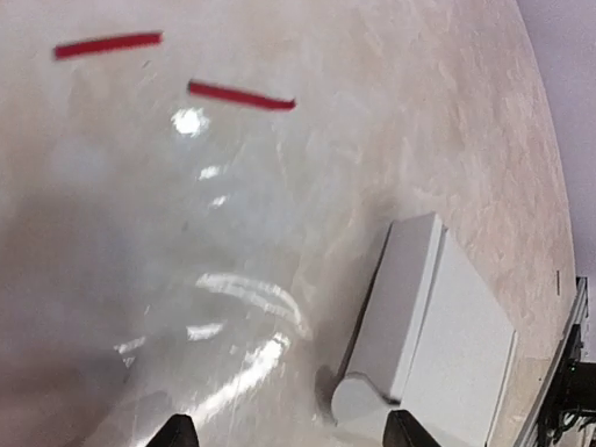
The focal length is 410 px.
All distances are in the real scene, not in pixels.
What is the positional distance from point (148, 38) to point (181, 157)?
4.0 cm

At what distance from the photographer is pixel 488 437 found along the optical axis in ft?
0.659

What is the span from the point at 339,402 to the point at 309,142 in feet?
0.331

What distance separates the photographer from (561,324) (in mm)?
434

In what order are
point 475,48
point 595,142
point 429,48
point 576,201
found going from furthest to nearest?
point 576,201 → point 595,142 → point 475,48 → point 429,48

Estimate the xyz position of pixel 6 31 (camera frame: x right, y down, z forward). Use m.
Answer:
(-0.080, -0.054, 0.085)

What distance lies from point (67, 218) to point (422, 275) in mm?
128

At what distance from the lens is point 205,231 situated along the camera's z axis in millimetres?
125

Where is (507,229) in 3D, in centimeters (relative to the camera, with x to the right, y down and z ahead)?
(16.5, 0.4, 29.6)

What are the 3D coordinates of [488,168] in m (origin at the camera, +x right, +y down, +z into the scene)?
(0.139, -0.040, 0.277)

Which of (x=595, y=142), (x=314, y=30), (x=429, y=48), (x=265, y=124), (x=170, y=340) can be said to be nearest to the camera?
(x=170, y=340)

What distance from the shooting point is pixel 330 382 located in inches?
6.16

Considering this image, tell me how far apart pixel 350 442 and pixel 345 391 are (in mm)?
39

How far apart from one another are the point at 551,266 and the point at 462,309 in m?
0.295

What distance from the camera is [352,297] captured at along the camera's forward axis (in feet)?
0.550

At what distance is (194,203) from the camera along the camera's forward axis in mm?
123

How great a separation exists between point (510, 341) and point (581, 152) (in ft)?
1.378

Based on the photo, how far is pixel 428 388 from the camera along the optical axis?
0.503ft

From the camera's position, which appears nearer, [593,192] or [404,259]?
[404,259]

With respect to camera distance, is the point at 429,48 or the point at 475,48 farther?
the point at 475,48

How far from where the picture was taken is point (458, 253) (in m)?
0.178

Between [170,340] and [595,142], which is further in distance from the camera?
[595,142]

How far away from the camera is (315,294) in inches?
6.05
